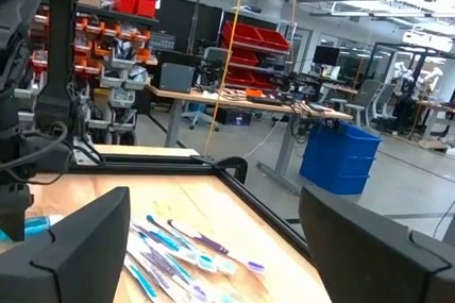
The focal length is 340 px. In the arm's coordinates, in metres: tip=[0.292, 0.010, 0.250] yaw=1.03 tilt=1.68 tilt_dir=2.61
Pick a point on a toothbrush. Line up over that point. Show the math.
Toothbrush: pixel (256, 267)
Going straight down, the gripper lands: below the picture
Gap right in the picture ~ 0.134 m
Gap up in the picture ~ 0.342 m
Picture right, in the arm's axes = (cos(yaw), sin(yaw)) = (cos(1.03), sin(1.03)) = (0.515, 0.857)
Picture up, in the arm's axes = (-sin(yaw), cos(yaw)) = (-0.857, 0.515)
Move = gap right * picture right + gap up * picture up = 0.134 * (0.515, 0.857) + 0.342 * (-0.857, 0.515) = (-0.224, 0.291) m
Goal = tip + move = (0.292, 0.010) + (-0.224, 0.291) = (0.068, 0.301) m
Length of the move = sqrt((-0.224)**2 + 0.291**2) = 0.367 m
Lined up already (within 0.02 m)? 0.367 >= 0.02, so no
